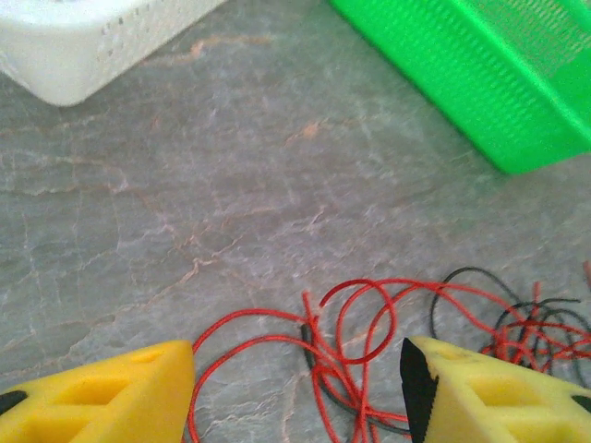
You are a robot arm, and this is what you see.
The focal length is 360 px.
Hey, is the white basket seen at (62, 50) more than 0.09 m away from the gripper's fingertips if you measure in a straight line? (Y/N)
Y
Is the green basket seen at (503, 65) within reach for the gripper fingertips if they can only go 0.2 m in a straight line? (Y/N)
N
